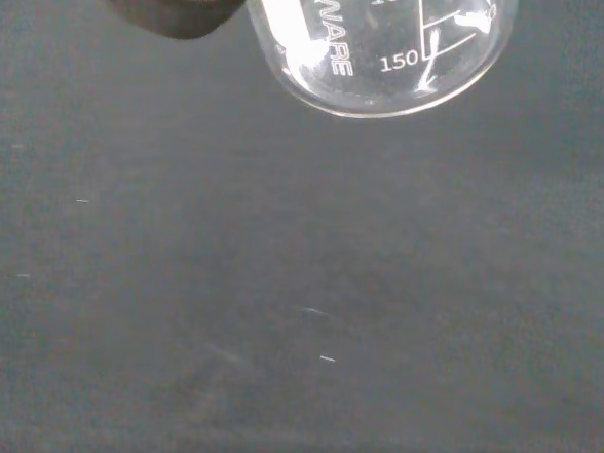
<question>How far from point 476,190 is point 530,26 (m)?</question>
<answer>My estimate is 0.107 metres.</answer>
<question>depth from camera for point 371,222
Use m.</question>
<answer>I'd say 0.255 metres.</answer>
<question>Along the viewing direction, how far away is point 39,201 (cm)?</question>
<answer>28.6 centimetres.</answer>
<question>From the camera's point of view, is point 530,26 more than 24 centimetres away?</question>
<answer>yes</answer>
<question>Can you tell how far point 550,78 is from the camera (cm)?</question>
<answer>28.8 centimetres.</answer>
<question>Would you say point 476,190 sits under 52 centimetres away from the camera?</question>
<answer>yes</answer>
